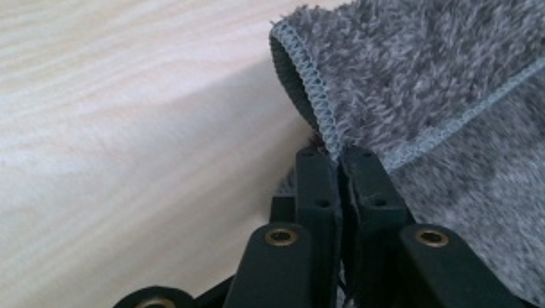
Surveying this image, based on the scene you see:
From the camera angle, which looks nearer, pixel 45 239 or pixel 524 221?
pixel 45 239

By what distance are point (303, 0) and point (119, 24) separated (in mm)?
88

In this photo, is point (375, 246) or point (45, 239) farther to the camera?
point (45, 239)

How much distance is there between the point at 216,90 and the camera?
0.547 feet

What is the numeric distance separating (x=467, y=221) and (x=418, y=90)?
0.063m

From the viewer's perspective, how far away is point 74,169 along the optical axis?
0.472ft

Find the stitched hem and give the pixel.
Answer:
[325,111]

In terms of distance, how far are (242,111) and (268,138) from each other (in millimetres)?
16

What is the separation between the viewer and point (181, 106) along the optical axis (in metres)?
0.161

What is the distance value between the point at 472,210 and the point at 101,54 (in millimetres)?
171

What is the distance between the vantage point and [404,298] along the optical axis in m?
0.072

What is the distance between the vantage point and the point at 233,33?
0.587 feet

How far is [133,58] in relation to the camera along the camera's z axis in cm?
16.4

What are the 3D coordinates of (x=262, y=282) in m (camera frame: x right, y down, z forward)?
(-0.001, 0.020, 0.062)

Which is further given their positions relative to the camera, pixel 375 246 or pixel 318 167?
pixel 318 167

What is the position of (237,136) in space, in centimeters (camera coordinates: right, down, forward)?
(-1.4, -0.7, 16.1)

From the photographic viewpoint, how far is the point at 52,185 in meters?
0.141

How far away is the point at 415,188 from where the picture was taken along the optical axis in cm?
16.4
